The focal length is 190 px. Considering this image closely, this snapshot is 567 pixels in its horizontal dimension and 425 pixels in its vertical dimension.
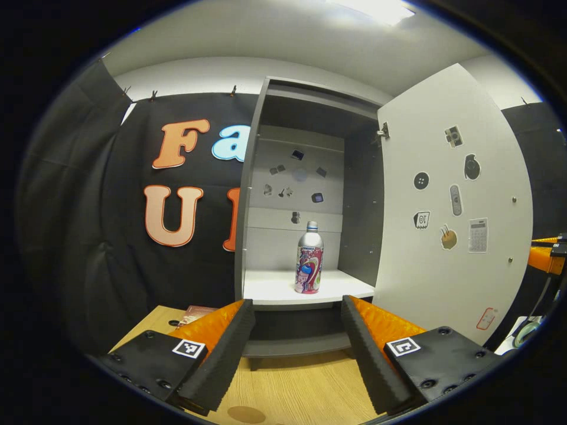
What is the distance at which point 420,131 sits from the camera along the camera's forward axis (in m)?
0.307

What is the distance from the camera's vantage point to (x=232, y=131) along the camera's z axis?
0.870 metres

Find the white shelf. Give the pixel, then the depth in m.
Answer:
(273,289), 0.462 m

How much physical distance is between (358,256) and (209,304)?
2.437ft

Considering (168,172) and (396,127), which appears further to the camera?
(168,172)

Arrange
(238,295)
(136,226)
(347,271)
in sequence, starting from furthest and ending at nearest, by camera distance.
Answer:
(136,226) → (347,271) → (238,295)

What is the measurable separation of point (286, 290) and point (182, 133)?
96.2 cm

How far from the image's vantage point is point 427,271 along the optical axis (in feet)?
0.886

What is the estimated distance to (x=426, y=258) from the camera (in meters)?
0.282

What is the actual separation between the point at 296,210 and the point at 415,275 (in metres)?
0.486

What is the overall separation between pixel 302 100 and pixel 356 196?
0.402 metres

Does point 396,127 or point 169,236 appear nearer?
point 396,127

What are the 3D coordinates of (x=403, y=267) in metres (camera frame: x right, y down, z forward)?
(0.262, 0.137, 0.340)

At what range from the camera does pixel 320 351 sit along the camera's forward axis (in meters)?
0.365

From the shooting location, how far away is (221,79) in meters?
0.890

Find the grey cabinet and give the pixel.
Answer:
[250,195]

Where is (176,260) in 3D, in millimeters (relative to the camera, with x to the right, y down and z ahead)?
(-513, 253, 776)

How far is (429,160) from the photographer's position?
0.293 metres

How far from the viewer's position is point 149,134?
786 millimetres

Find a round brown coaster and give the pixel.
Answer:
(245, 414)
